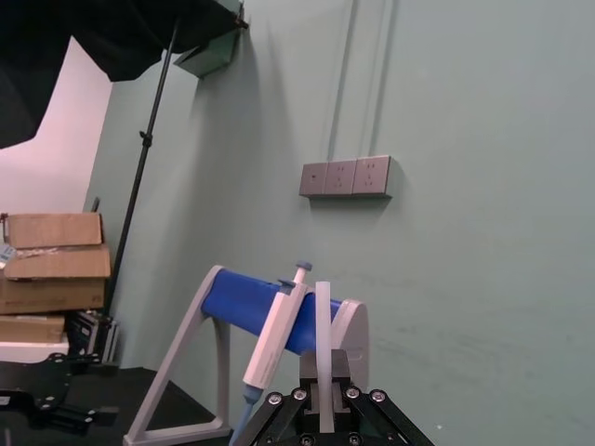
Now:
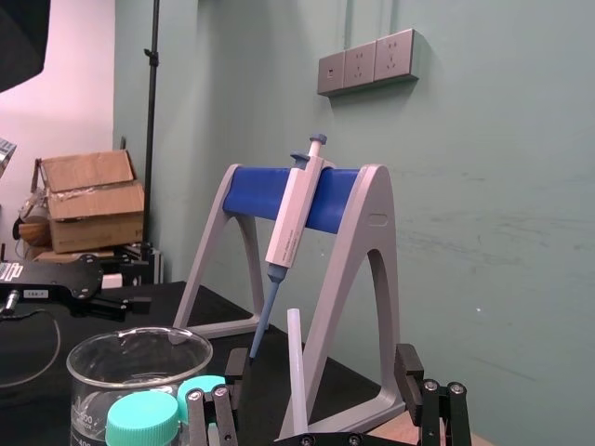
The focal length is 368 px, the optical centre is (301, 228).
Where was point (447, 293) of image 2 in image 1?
[409, 405]
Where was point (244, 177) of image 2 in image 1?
[226, 281]
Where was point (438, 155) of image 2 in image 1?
[406, 269]
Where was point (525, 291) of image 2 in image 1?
[483, 412]
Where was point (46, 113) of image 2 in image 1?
[22, 166]
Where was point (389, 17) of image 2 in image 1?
[368, 140]
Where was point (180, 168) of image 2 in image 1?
[153, 239]
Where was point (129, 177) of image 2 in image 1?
[97, 241]
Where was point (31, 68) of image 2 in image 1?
[24, 133]
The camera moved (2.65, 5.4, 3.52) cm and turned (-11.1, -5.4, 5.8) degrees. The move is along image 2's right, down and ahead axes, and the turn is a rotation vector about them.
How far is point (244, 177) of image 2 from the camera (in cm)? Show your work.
In image 1: (226, 281)
Lens distortion: small
Without the rotation = (226, 281) rotated by (11.1, 5.4, -5.8) degrees = (264, 215)
Disparity in y = 215 - 177 = 38 px
Pixels from centre = 215 - 228 = -13 px
Depth = (focal length × move down - pixels from centre × move ahead) / disparity = (368 × 5.4 - (-13) × 3.52) / 38 = (1987.2 - (-45.76)) / 38 = 2032.96 / 38 = 53.5 cm
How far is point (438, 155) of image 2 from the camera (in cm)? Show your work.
In image 1: (406, 269)
Lens distortion: small
Without the rotation = (406, 269) rotated by (11.1, 5.4, -5.8) degrees = (445, 185)
Disparity in y = 185 - 155 = 30 px
Pixels from centre = 185 - 228 = -43 px
Depth = (focal length × move down - pixels from centre × move ahead) / disparity = (368 × 5.4 - (-43) × 3.52) / 30 = (1987.2 - (-151.36)) / 30 = 2138.56 / 30 = 71.3 cm
